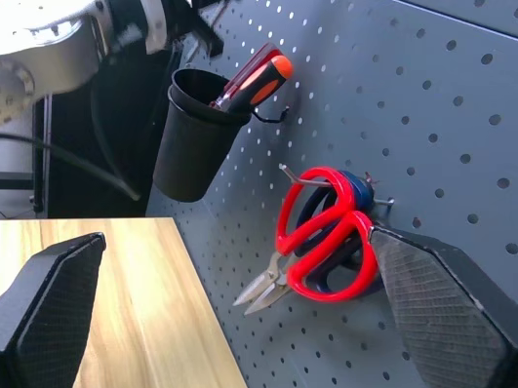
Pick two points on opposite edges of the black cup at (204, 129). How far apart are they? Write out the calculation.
True span ≈ 13.1 cm
Endpoints: (192, 201), (214, 74)
Span in pixels = √((214 − 192)² + (201 − 74)²) = 129 px
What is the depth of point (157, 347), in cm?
43.2
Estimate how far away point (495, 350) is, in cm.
6.3
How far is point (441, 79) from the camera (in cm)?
22.1
